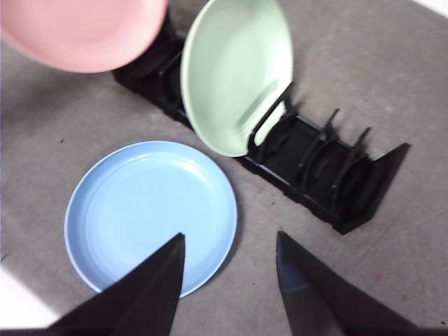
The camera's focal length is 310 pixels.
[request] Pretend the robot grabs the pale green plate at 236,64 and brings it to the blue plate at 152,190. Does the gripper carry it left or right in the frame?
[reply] left
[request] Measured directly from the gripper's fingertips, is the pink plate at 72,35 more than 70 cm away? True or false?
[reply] false
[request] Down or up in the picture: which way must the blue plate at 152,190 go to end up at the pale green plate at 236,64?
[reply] up
